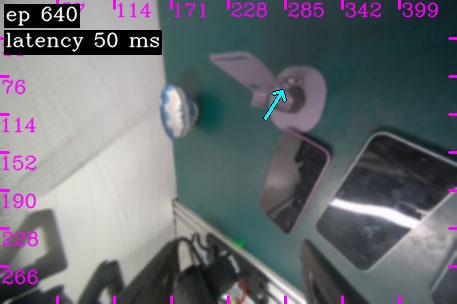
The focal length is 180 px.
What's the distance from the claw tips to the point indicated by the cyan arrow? approx 5.8 inches
